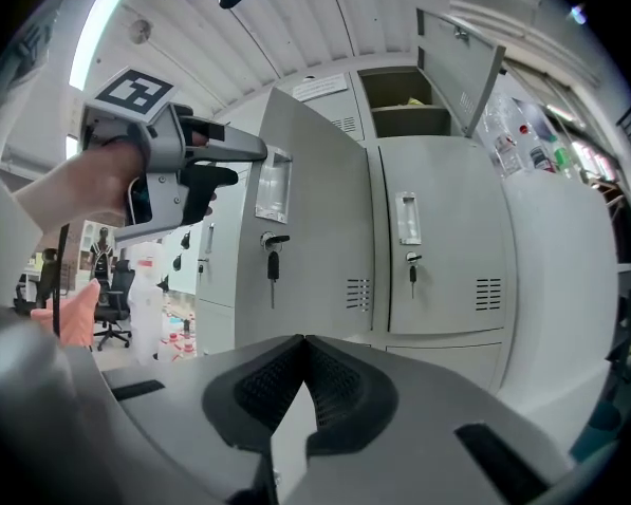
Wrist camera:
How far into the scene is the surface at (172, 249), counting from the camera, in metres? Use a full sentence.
The camera is separated from the surface at (172, 249) by 1.882 metres.
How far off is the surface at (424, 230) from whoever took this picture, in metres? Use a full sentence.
The surface at (424, 230) sits 0.280 metres from the camera.
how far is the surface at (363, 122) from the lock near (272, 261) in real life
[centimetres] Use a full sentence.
The Euclidean distance from the lock near (272, 261) to the surface at (363, 122) measures 46.4 centimetres.
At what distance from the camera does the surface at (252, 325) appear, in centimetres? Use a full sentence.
Along the camera's viewing axis, the surface at (252, 325) is 13.8 centimetres out.
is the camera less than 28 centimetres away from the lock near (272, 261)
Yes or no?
Yes
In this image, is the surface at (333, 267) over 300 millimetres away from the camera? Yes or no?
No
